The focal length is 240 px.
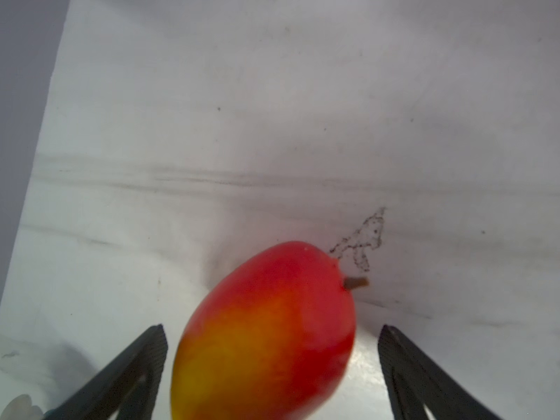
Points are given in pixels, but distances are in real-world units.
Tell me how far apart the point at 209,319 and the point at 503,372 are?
0.11 meters

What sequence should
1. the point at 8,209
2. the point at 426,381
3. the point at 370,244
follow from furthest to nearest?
the point at 8,209, the point at 370,244, the point at 426,381

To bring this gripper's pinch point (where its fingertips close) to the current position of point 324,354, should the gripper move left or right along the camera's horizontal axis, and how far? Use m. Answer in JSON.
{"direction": "right", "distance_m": 0.018}

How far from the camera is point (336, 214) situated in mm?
101

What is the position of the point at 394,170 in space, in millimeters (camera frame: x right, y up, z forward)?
(45, 15, 93)

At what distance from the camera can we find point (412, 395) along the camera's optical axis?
0.269ft

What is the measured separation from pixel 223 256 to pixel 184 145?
0.05 meters

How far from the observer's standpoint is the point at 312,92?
9.6 centimetres

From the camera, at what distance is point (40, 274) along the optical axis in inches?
5.85

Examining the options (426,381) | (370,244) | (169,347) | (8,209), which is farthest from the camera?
(8,209)

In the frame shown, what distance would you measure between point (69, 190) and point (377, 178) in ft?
0.55

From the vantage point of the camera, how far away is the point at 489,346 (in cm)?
9.4

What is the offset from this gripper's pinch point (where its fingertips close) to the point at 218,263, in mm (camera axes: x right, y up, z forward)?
(-28, 25, 22)

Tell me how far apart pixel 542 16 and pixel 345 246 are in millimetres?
96

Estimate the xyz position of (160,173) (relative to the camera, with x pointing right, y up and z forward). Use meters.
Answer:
(-0.061, 0.017, 0.118)

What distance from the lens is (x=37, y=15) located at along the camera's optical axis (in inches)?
4.97

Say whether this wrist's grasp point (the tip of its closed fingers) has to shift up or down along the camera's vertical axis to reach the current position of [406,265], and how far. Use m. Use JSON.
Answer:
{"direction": "up", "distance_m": 0.029}

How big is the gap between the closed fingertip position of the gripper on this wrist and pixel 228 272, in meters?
0.04

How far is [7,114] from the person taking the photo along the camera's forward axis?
0.14m

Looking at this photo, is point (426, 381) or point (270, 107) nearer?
point (426, 381)

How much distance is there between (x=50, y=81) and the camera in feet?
0.43

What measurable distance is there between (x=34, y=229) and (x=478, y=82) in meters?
0.24

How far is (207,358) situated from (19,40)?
0.19m

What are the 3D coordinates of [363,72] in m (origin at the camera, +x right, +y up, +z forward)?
(0.032, 0.050, 0.091)

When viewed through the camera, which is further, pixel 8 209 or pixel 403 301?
pixel 8 209

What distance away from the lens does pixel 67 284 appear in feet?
0.47

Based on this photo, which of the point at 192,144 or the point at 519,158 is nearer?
the point at 519,158
